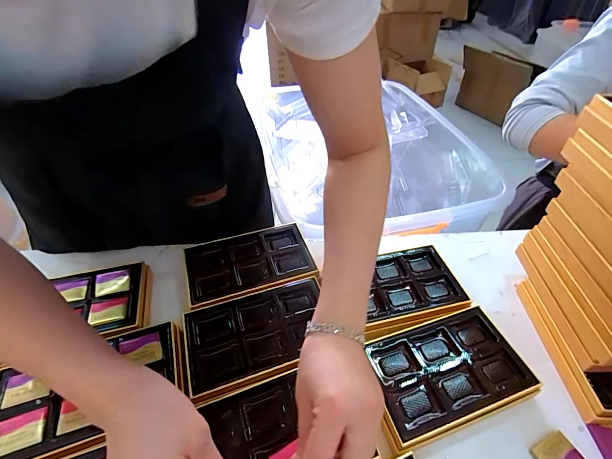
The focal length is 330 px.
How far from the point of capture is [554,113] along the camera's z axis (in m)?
0.58

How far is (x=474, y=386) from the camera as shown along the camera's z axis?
1.063 ft

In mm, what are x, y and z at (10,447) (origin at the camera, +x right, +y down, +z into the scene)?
(-251, 186, 294)

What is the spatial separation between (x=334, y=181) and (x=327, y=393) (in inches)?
8.22

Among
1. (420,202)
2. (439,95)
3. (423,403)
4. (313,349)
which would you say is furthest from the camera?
(439,95)

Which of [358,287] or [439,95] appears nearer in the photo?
[358,287]

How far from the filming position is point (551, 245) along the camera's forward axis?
37.3cm

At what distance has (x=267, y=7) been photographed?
0.21 metres

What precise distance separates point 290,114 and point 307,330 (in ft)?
2.58

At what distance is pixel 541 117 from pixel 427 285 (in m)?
0.43

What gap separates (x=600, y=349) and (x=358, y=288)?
24.3 centimetres

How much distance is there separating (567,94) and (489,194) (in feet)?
0.75

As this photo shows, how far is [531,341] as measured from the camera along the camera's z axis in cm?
38.9

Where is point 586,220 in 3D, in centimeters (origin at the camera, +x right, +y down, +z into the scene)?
(28.2, -0.9, 31.9)

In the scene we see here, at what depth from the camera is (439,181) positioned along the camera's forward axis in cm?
86.2

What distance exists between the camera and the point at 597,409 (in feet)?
1.01

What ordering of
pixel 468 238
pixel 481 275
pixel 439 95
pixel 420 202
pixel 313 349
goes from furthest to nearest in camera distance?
1. pixel 439 95
2. pixel 420 202
3. pixel 468 238
4. pixel 481 275
5. pixel 313 349

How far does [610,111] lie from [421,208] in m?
0.59

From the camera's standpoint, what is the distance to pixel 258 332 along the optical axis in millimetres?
379

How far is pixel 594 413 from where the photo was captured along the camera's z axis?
310 mm

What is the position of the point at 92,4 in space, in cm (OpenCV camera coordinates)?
(-11.2, -11.8, 18.2)

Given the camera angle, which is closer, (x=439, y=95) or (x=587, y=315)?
(x=587, y=315)

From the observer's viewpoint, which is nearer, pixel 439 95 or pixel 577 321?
pixel 577 321
